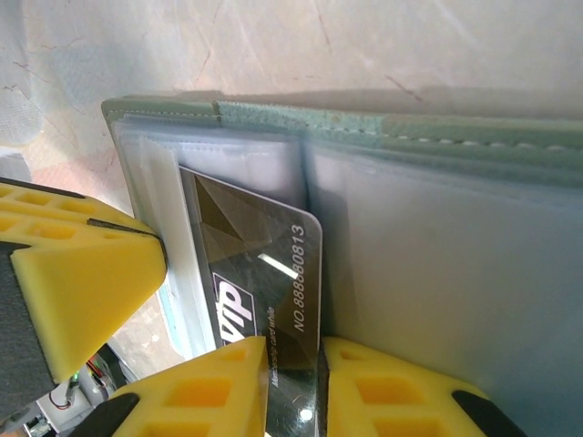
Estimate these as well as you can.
The dark glossy plastic credit card at pixel (260,264) and the spot at pixel (64,228) sit about 5.7cm from each other.
The distance from the spot at pixel (60,25) to the spot at pixel (366,190) is 12.4cm.
As far as I can tell, the spot at pixel (516,83) is 4.4cm from the camera.
